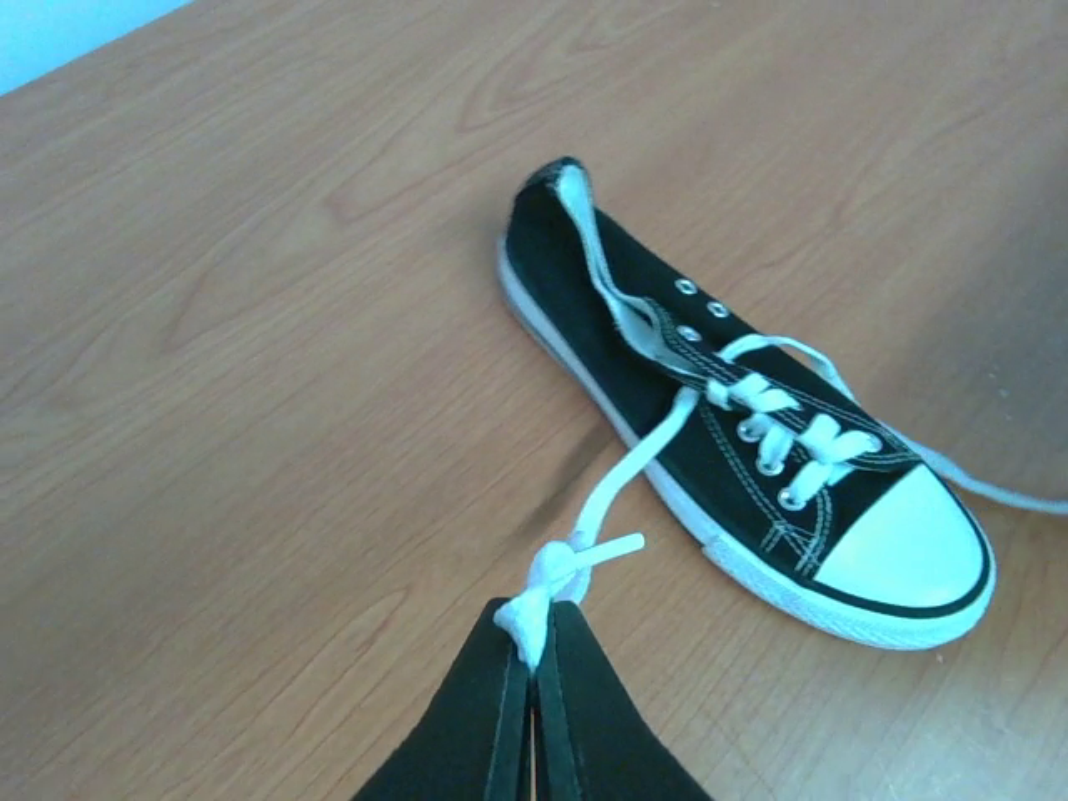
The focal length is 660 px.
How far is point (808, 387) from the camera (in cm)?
27.0
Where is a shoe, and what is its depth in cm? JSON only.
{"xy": [818, 508], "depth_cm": 25.0}
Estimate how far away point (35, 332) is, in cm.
30.9
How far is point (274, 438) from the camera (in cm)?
29.2
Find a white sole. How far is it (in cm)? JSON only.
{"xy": [855, 624], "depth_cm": 24.4}
